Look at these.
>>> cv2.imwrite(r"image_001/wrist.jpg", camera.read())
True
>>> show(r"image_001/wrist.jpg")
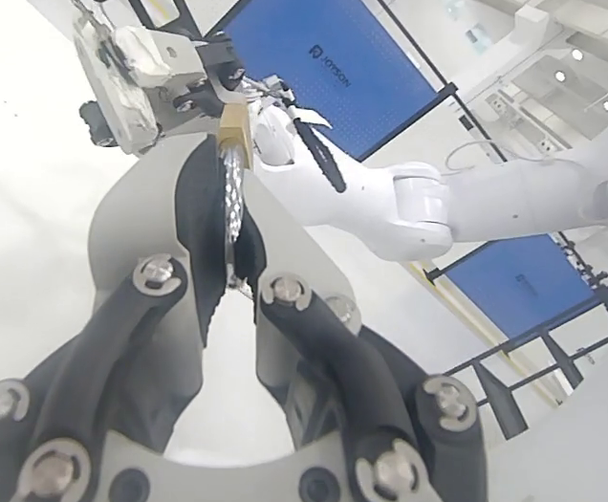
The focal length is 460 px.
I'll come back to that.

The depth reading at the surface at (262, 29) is 290 centimeters.
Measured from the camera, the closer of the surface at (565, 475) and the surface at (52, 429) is the surface at (52, 429).
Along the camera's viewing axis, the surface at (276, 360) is 10 centimeters out.
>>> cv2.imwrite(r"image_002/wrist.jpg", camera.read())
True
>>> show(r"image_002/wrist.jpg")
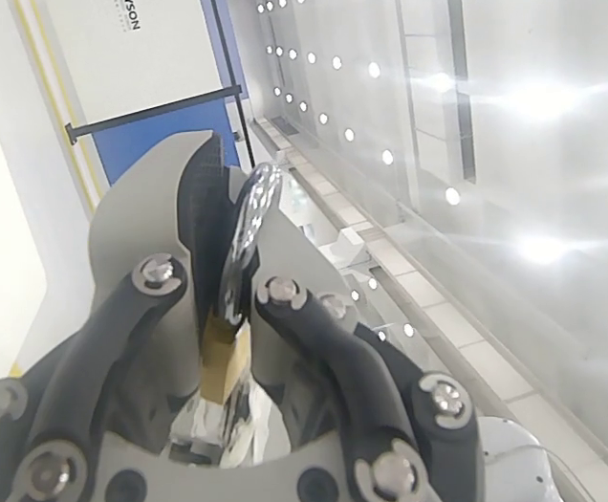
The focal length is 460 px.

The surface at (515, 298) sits 575 centimeters from the camera.
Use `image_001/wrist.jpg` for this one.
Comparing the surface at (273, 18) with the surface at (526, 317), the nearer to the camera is the surface at (273, 18).
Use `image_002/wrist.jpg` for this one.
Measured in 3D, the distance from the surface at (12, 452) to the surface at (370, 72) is 702 centimeters.
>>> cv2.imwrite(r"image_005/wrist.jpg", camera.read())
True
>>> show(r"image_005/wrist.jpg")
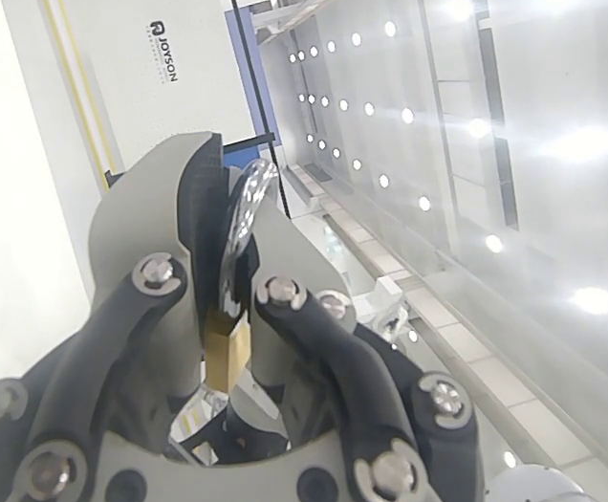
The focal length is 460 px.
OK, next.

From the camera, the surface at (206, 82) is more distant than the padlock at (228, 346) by 269 centimeters.
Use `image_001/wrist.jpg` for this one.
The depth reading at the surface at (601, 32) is 553 centimeters.
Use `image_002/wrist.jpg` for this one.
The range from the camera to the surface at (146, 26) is 255 centimeters.
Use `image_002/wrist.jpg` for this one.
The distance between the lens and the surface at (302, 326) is 9 centimeters.
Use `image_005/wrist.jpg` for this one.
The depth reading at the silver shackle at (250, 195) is 12 centimeters.
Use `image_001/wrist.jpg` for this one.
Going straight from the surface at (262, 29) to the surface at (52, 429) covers 322 centimeters.
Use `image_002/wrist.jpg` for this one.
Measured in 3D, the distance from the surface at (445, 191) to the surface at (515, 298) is 149 centimeters.
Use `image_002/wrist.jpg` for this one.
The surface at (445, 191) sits 613 centimeters from the camera.
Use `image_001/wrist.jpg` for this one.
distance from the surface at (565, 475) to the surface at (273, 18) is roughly 300 centimeters
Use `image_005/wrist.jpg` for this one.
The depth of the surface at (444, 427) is 8 centimeters.
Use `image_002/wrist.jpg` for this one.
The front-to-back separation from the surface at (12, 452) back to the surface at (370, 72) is 644 centimeters.
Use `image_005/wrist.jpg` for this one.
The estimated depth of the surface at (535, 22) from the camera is 423 centimeters.
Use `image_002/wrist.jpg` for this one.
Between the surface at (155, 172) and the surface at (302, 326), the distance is 5 centimeters.
